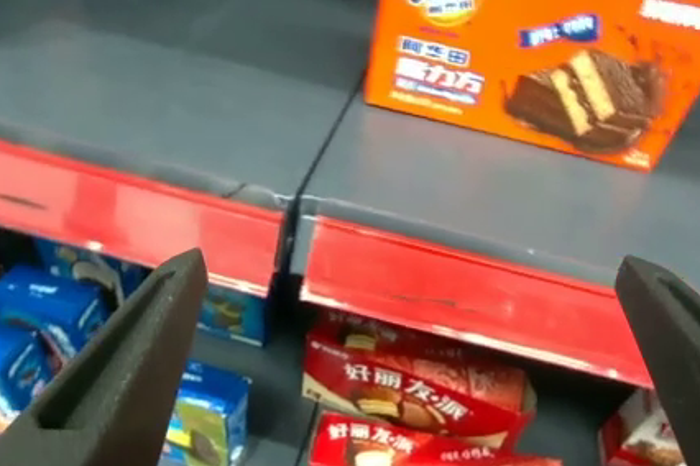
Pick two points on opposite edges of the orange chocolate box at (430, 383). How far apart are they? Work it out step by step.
Actual size ≈ 22.3 cm
Opposite edges: (307, 352), (533, 409)
Apparent size = √((533 - 307)² + (409 - 352)²) = 233 px
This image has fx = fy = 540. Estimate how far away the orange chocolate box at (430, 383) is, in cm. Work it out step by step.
Distance from the camera = focal length · actual size / apparent size = 540 · 22.3 / 233 = 51.7 cm
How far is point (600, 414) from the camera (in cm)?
61.8
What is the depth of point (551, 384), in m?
0.64
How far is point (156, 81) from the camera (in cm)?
27.1
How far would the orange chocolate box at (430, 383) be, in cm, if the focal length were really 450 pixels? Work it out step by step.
Distance from the camera = focal length · actual size / apparent size = 450 · 22.3 / 233 = 43.1 cm
